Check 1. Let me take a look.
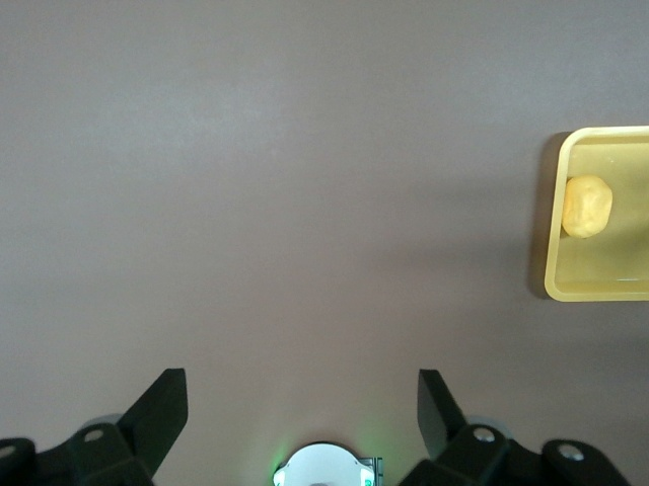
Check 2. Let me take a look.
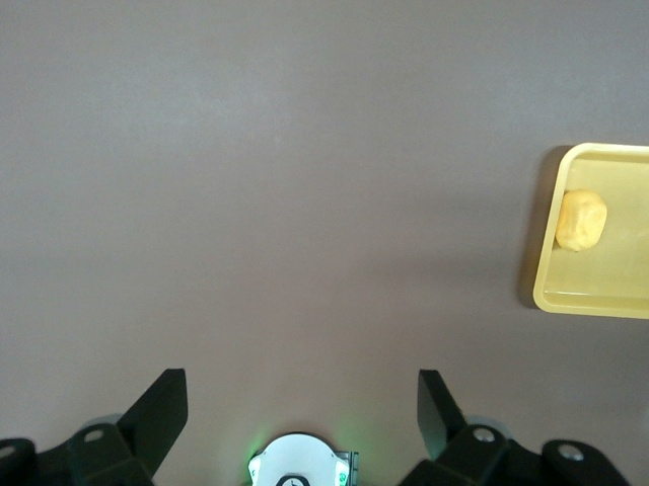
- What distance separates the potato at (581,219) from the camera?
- 56.6 cm
